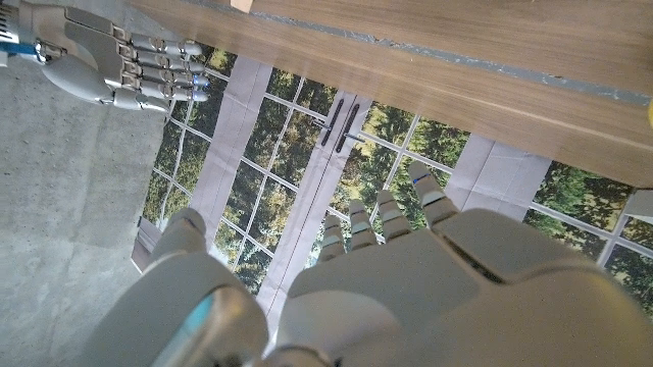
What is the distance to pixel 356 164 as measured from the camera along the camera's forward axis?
22.69 inches

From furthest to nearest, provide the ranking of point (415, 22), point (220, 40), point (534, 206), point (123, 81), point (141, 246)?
point (141, 246) → point (220, 40) → point (534, 206) → point (123, 81) → point (415, 22)

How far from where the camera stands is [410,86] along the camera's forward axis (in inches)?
15.48

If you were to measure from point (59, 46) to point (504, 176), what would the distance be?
0.731 metres

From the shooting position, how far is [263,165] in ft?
2.257

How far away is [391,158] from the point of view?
1.792 ft

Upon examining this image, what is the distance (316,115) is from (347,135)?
105 mm

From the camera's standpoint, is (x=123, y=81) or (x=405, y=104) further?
(x=405, y=104)

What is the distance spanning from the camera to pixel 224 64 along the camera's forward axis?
0.759 m

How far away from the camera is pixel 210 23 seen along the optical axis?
1.815ft

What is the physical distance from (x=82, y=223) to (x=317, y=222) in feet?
2.931

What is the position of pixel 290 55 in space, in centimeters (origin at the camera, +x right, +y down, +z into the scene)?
(-7.2, -28.2, 51.8)

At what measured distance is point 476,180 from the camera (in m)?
0.481

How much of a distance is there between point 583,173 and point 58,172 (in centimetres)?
135.7

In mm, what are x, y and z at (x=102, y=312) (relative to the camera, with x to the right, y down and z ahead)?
(-986, 508, 1022)

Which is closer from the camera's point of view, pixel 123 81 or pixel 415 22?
pixel 415 22

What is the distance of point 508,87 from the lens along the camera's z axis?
0.908ft

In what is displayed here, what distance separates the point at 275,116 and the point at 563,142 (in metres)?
0.620

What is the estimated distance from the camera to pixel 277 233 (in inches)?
26.26

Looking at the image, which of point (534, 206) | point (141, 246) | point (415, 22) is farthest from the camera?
point (141, 246)

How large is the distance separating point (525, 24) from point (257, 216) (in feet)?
2.158

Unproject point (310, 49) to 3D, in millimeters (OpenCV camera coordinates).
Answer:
(-21, -246, 432)

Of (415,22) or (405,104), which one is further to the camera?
(405,104)
